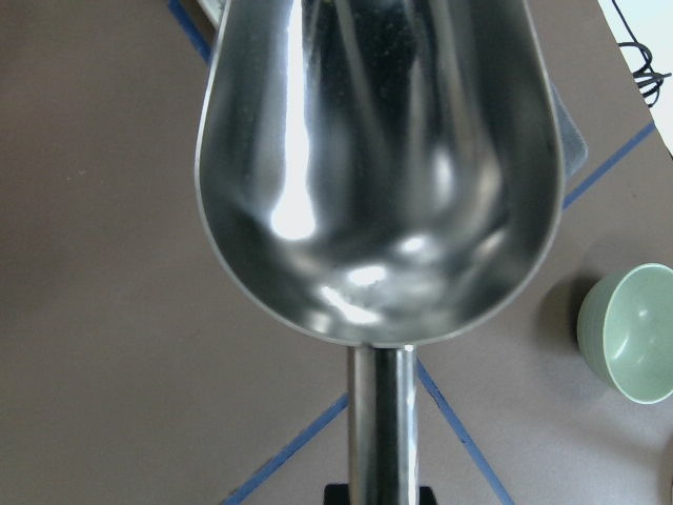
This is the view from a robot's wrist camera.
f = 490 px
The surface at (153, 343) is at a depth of 349 millimetres.
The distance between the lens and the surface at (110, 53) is 337 millimetres.
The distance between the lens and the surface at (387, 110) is 171 millimetres.
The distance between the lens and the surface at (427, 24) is 172 millimetres.
